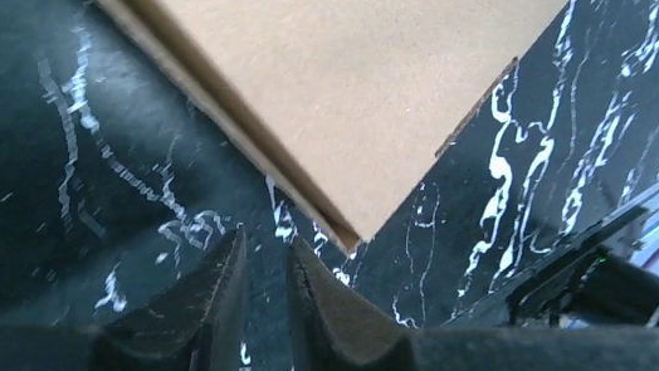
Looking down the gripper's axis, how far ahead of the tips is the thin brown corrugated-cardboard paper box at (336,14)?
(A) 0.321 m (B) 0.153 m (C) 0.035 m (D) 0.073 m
C
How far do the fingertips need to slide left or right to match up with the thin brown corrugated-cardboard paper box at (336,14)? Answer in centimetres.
right 1.9 cm
